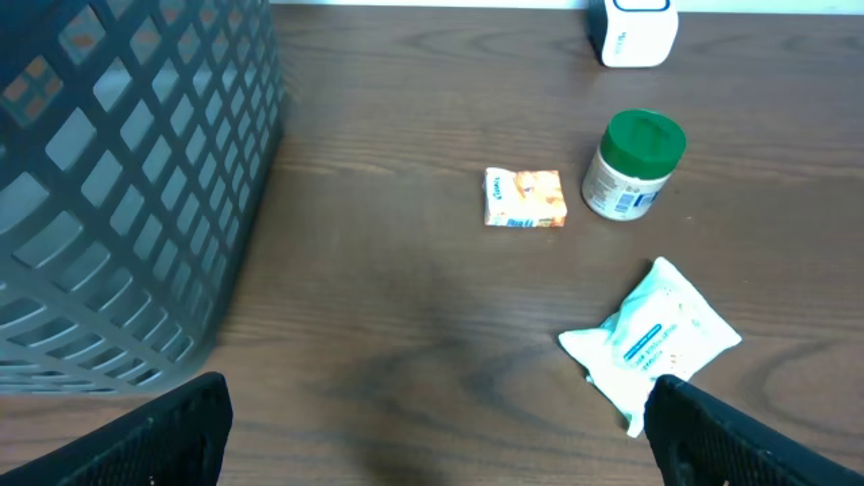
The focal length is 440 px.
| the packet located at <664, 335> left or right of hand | right |
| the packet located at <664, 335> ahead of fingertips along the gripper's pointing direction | 194 mm |
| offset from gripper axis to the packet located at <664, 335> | right: 173 mm; down: 134 mm |
